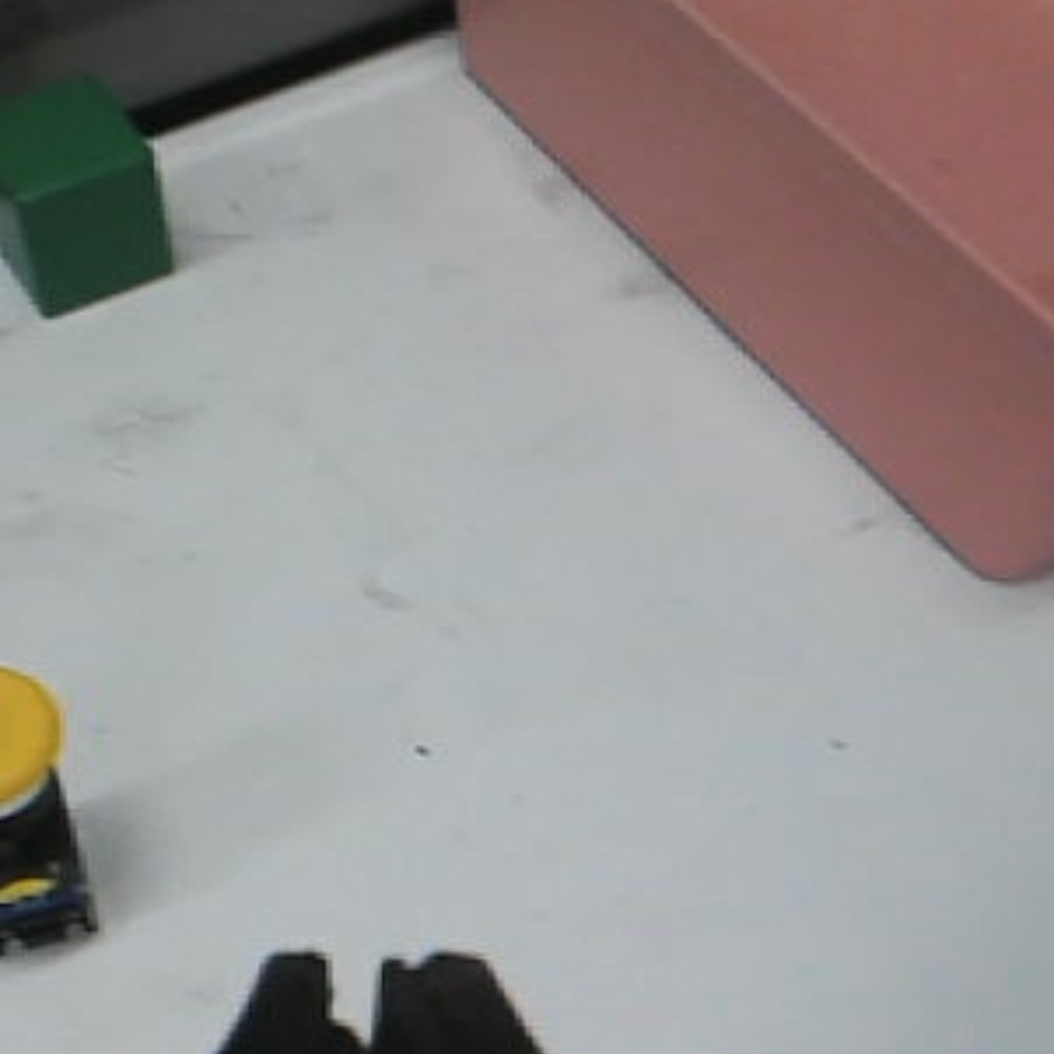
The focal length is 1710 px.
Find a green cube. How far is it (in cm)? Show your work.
Pixel: (68, 173)
Edges: (37, 89), (105, 295)
Apparent size = sqrt((105 - 37)**2 + (295 - 89)**2) = 217 px
Actual size ~ 6.6 cm
Depth = focal length * actual size / apparent size = 1710 * 6.6 / 217 = 52.0 cm
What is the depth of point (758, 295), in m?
0.523
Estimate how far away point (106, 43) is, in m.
0.582
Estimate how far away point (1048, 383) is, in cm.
42.9
